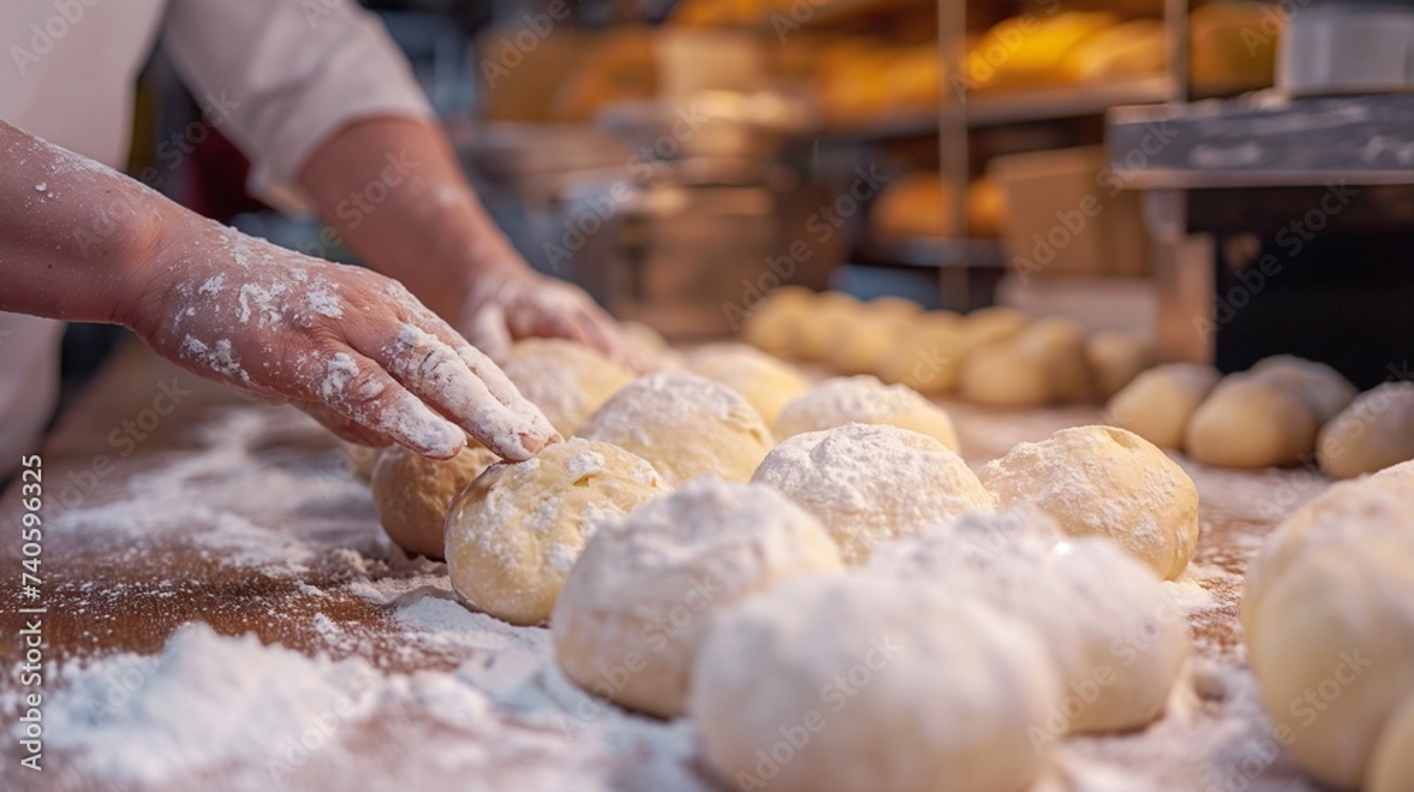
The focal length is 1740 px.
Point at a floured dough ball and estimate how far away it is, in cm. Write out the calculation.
Location: (1061, 607)
Edges: (928, 528), (1174, 680)
Size in pixels = √((1174 - 928)² + (680 - 528)²) = 289 px
Actual size ≈ 9.0 cm
Distance from the camera = focal length · actual size / size in pixels = 1740 · 9.0 / 289 = 54.2 cm
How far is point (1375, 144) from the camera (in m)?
0.746
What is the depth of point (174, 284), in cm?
63.9
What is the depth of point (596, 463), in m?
0.638
